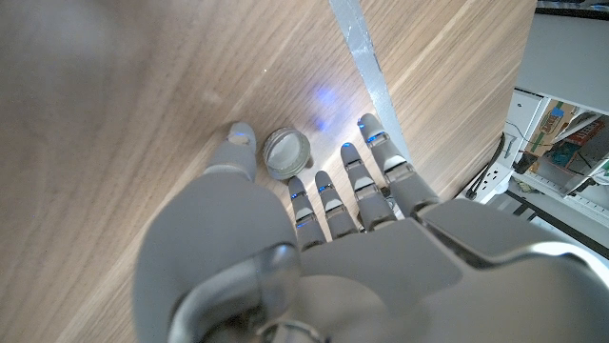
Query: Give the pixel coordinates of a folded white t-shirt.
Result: The camera can't see the folded white t-shirt from here.
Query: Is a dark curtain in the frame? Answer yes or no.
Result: No
Query: I need the actual distance from pixel x=528, y=173 to the cap at x=285, y=152, not the on-screen one.
Result: 2355 mm
